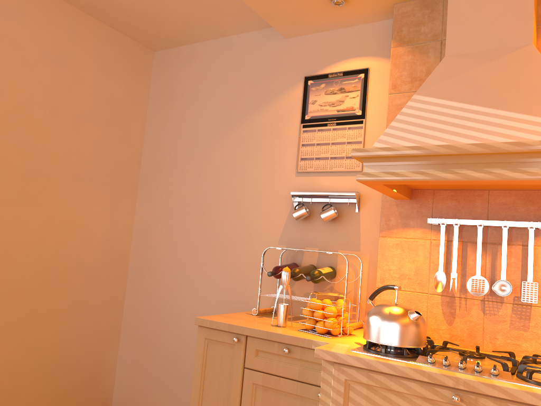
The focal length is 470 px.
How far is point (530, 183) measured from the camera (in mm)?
1629

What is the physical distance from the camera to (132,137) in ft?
11.5

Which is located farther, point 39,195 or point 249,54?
point 249,54

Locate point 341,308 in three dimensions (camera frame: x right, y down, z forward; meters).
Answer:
(0.32, 0.48, 2.13)

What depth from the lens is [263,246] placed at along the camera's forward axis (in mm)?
2899

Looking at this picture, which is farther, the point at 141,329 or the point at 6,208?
the point at 141,329

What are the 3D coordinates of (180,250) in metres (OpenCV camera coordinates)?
(-0.62, 0.33, 3.24)

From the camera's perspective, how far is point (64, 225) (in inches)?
119

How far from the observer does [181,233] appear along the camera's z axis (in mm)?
3263

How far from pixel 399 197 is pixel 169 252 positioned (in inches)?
67.9

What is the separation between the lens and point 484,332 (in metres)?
2.07

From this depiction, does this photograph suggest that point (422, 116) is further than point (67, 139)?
No

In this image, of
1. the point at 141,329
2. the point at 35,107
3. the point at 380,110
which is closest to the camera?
the point at 380,110

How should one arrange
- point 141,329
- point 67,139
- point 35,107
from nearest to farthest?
point 35,107 < point 67,139 < point 141,329

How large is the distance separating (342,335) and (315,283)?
36cm

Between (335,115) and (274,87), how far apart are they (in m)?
0.50

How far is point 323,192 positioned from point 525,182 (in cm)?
119

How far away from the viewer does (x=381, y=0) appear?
8.13 ft

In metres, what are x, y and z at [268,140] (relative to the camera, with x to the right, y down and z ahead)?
(-0.01, -0.40, 2.99)

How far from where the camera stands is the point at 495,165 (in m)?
1.66

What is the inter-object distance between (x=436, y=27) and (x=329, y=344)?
5.40 ft

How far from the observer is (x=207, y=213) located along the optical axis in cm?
316

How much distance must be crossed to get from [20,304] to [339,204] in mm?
1981
